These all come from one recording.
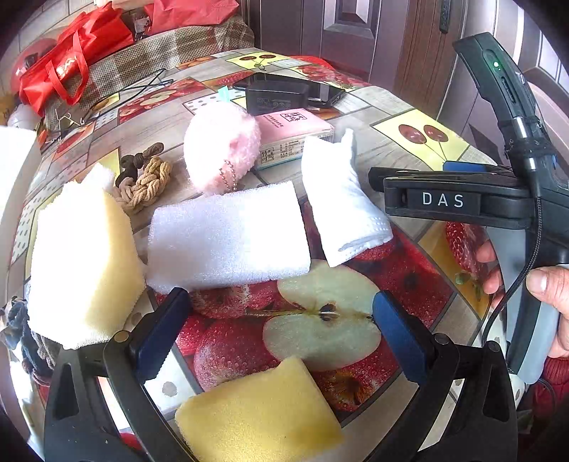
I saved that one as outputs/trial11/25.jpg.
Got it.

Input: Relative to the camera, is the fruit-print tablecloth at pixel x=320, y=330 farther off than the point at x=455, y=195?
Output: yes
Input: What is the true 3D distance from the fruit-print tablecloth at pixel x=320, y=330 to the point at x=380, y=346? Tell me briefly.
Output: Somewhere around 0.034 metres.
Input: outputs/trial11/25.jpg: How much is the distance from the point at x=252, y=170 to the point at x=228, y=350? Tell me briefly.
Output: Around 0.130 metres, point to point.
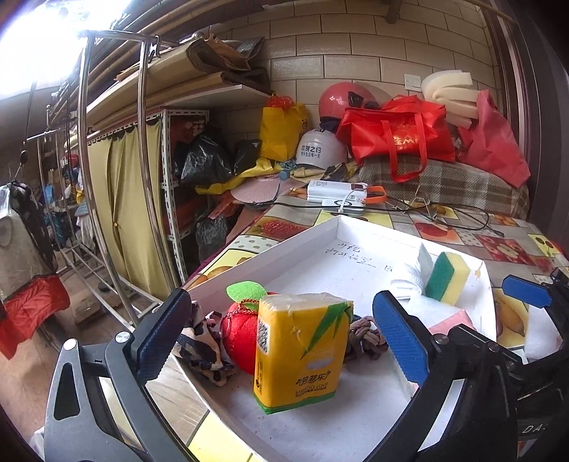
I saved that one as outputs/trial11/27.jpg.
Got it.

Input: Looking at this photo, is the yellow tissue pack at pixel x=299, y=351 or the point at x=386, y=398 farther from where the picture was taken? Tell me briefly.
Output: the point at x=386, y=398
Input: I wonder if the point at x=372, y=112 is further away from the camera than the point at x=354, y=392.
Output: yes
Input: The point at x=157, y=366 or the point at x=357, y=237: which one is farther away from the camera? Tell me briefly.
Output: The point at x=357, y=237 is the more distant one.
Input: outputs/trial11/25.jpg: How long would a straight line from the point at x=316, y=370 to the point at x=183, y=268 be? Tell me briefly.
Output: Looks like 0.083 metres.
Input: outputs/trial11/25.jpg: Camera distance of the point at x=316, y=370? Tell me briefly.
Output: 0.091 metres, roughly.
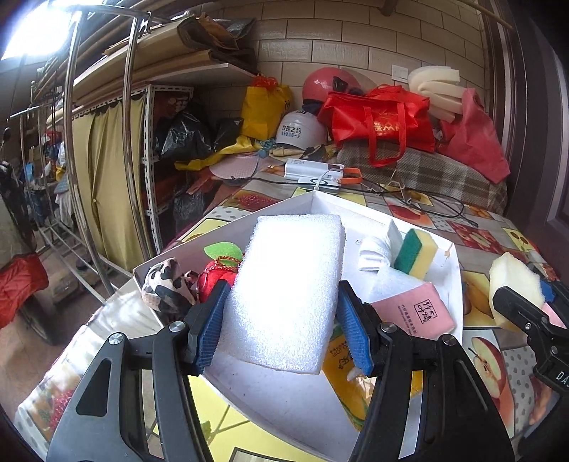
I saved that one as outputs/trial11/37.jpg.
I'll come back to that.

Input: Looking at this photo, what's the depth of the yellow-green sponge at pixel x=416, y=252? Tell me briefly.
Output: 0.201 metres.
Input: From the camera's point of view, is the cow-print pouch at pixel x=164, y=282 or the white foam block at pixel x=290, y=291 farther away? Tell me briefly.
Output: That's the cow-print pouch.
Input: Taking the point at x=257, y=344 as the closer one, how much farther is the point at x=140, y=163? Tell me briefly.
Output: Depth difference is 0.664 metres.
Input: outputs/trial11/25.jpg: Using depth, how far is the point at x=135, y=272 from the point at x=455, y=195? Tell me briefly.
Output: approx 0.157 metres
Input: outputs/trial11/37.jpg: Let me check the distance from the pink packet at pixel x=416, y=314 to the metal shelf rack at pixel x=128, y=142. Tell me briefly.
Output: roughly 0.810 metres
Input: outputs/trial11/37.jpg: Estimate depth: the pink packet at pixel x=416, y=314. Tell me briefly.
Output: It's 0.137 metres away.
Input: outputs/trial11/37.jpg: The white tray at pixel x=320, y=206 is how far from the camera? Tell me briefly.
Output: Its depth is about 0.355 metres.
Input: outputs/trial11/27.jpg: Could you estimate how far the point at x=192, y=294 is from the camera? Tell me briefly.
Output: Roughly 0.177 metres from the viewpoint.
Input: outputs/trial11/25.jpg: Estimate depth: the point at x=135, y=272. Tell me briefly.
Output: Roughly 0.091 metres.
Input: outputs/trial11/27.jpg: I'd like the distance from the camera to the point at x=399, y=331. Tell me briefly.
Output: 0.078 metres.
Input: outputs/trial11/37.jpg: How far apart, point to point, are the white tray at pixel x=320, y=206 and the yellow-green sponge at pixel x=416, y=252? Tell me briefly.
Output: 0.185 metres
